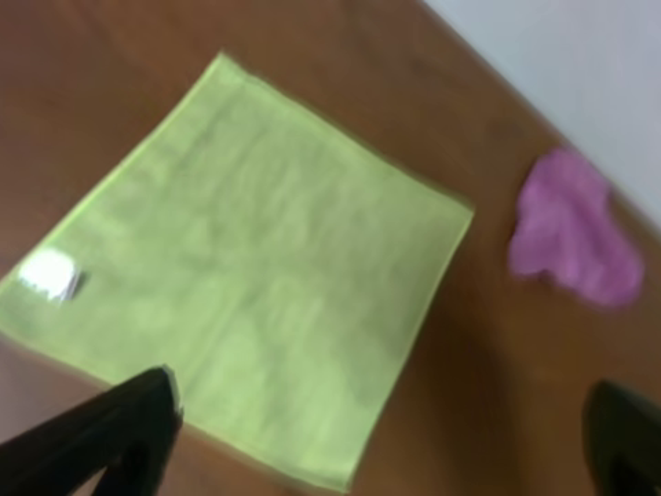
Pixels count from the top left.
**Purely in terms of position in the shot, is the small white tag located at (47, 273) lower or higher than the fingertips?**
higher

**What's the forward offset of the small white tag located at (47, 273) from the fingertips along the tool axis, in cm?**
21.1

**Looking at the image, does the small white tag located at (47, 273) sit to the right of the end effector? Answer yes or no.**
no

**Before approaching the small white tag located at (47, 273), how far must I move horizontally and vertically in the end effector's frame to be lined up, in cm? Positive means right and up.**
(-24.2, -8.1)

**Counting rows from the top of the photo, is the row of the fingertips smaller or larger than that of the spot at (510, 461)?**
smaller

